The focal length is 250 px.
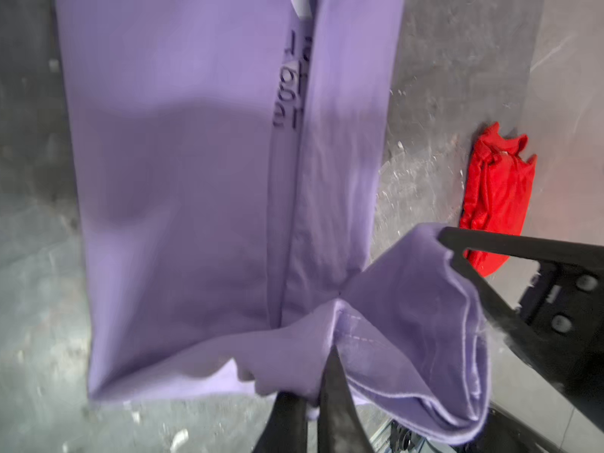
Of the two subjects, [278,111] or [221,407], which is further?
[221,407]

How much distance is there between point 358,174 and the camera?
0.22m

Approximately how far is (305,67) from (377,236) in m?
0.17

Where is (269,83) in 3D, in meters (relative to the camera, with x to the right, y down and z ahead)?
(-0.020, -0.084, 0.157)

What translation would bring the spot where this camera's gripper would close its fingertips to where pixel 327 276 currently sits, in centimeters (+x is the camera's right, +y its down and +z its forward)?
(1.9, -0.6, 13.2)

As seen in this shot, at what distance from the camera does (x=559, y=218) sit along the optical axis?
1.599 ft

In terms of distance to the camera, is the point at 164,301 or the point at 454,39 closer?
the point at 164,301

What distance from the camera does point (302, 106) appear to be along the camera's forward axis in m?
0.17

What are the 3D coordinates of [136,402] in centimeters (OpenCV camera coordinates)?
(-9.6, 9.6, 15.8)

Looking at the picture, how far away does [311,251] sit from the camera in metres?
0.21

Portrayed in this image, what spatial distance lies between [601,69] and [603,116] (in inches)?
2.93

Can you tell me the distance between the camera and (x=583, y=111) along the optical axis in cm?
42.8

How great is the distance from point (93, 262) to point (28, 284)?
0.074 ft

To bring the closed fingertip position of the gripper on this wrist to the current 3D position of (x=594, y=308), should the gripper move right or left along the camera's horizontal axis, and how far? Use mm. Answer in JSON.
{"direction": "right", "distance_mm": 116}

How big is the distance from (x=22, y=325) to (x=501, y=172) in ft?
1.67

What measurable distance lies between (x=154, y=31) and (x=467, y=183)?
40.9 cm

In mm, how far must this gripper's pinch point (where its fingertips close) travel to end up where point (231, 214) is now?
99

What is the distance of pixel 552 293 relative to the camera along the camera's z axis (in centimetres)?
11.1

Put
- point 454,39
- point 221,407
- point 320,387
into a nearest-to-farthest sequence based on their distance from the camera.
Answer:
point 320,387
point 221,407
point 454,39

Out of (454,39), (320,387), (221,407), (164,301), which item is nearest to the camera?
(320,387)

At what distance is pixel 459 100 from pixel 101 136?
36.1 centimetres

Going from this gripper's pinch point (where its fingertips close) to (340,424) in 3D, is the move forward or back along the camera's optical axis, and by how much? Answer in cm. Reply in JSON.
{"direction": "back", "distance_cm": 3.6}

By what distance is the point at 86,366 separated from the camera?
13.8cm

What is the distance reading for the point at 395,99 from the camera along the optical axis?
0.23m

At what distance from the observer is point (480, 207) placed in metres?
0.37

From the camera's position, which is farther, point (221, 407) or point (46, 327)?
point (221, 407)

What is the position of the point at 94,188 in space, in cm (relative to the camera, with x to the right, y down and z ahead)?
(-9.5, -1.6, 12.2)
